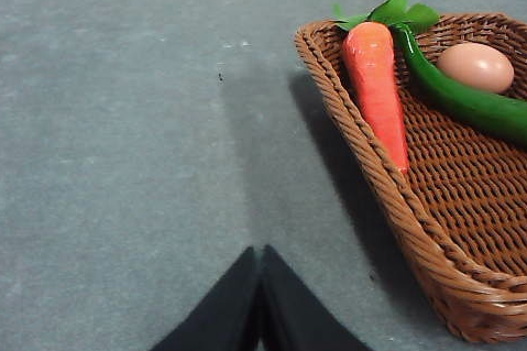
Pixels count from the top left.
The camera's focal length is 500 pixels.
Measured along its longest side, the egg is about 2 inches.
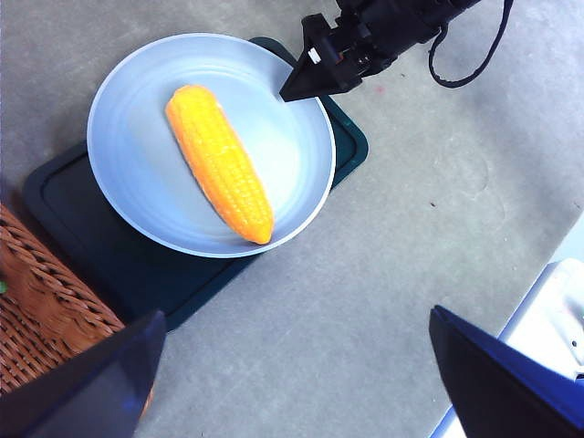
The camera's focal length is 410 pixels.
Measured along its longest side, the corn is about 6 inches.
